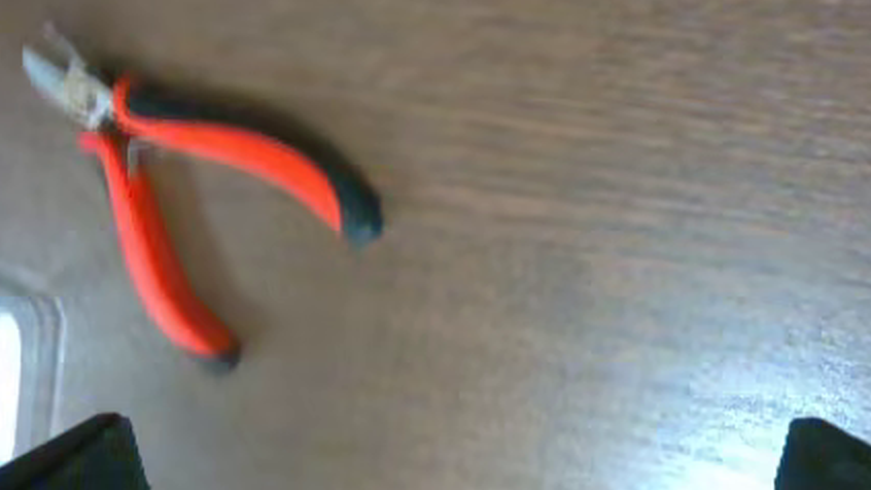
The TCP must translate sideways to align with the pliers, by 9.0cm to the left.
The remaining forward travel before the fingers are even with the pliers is 10.4cm.
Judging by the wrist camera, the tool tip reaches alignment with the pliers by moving up.
